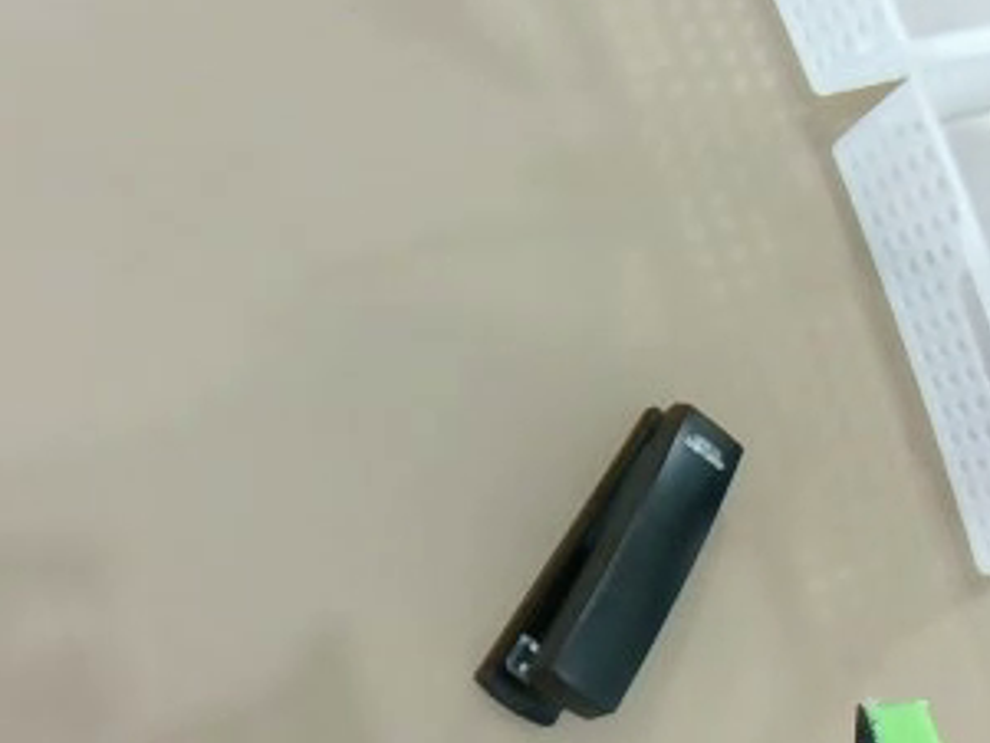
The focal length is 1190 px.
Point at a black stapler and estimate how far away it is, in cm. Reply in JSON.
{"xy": [583, 629], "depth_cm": 36.9}
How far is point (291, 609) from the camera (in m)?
0.394
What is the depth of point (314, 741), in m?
0.390
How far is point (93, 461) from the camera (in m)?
0.385
